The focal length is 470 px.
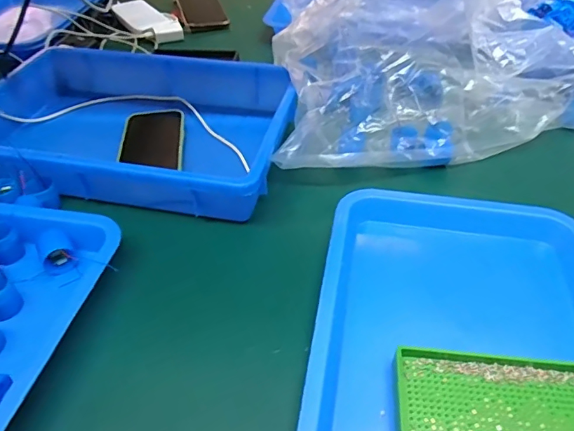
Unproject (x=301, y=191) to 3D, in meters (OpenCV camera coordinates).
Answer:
(0.017, -0.028, 0.529)

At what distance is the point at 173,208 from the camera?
484 mm

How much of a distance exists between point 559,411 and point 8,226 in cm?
48.2

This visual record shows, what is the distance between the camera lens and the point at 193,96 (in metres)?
0.656

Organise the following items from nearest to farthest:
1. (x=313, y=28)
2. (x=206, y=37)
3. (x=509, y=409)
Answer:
(x=509, y=409), (x=313, y=28), (x=206, y=37)

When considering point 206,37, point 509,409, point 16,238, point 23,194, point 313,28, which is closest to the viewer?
point 509,409

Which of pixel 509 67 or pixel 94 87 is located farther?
pixel 94 87

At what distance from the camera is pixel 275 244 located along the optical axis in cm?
46.0

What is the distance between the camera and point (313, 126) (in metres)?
0.515

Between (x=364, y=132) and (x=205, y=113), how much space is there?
259mm

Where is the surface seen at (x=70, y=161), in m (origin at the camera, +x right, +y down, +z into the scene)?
(-0.216, -0.054, 0.465)

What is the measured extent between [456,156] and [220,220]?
28.3 cm

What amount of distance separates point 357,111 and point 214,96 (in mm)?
234

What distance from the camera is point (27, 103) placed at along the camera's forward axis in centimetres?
64.0

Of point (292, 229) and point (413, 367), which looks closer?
point (413, 367)

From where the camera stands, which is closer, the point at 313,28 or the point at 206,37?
the point at 313,28

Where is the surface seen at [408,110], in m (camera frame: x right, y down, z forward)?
(0.133, -0.114, 0.515)

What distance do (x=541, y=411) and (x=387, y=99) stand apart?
333 mm

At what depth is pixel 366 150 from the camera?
0.510 meters

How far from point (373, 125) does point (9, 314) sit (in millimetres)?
394

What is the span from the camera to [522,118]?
1.935 ft

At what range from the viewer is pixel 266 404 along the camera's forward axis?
1.104 feet

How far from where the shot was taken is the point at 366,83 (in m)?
0.518
